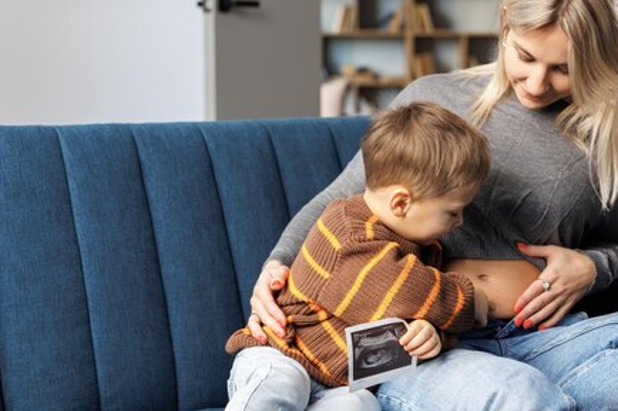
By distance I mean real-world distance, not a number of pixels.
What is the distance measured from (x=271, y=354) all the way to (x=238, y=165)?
0.58 metres

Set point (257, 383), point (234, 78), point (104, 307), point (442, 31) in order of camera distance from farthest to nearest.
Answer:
point (442, 31) > point (234, 78) > point (104, 307) > point (257, 383)

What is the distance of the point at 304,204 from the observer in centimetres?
244

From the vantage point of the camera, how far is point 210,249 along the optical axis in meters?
2.28

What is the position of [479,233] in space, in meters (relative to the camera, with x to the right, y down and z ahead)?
(0.30, 0.05, 2.17)

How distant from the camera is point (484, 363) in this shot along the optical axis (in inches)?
72.5

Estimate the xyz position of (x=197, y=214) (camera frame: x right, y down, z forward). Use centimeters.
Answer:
(-21, 2, 229)

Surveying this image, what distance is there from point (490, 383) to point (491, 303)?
0.32 meters

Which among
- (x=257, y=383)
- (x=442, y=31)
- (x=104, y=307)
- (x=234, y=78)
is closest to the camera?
(x=257, y=383)

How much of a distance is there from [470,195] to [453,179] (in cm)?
5

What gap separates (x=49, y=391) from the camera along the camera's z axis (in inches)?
81.6

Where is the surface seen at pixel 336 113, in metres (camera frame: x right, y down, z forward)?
(0.14, -0.46, 6.18)

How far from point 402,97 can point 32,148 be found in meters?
0.68

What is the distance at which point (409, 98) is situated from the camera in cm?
229

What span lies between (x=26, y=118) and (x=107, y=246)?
2.85 metres

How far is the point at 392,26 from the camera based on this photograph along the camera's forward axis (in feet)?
27.7

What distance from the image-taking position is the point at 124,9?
4946mm

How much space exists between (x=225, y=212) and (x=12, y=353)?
0.49 meters

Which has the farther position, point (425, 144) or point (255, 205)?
point (255, 205)

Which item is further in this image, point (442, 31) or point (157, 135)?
point (442, 31)

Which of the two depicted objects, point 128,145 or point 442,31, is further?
point 442,31

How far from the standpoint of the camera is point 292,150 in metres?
2.48

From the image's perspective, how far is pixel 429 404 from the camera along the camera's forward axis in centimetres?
184
